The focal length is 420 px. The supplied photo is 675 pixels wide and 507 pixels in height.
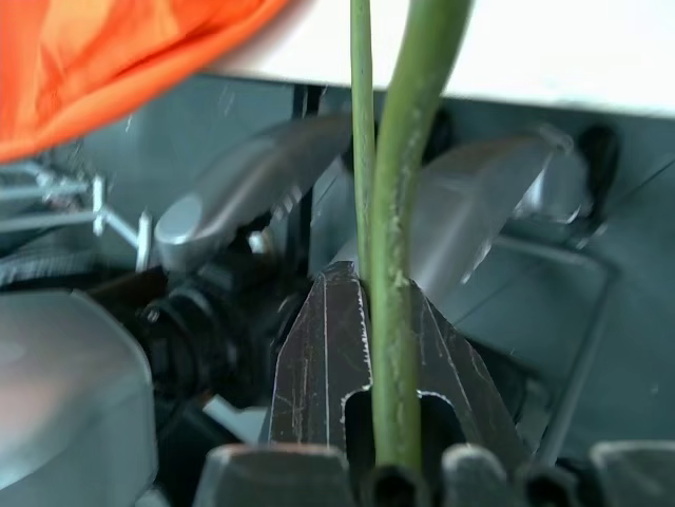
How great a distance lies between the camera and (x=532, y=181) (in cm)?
39.6

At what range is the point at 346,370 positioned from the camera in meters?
0.06

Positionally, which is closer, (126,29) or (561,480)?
(561,480)

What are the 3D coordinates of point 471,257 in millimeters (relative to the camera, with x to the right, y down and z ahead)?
(106, 3, 314)

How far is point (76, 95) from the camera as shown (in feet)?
0.79

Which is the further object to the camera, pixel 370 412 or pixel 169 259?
pixel 169 259

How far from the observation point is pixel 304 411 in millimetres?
58

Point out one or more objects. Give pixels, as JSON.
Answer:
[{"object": "wire", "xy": [396, 211]}]

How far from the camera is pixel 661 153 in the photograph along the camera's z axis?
62.7cm

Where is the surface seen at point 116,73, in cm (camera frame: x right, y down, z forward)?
(-12.1, -10.1, 23.2)

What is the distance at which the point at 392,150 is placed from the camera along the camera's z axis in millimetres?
61

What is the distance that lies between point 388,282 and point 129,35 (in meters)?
0.22

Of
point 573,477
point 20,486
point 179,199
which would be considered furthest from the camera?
point 179,199

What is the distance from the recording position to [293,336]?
7.2cm

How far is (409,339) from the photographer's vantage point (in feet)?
0.21

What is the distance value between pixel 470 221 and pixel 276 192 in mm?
222

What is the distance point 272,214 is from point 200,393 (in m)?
0.23

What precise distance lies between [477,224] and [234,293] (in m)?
0.19
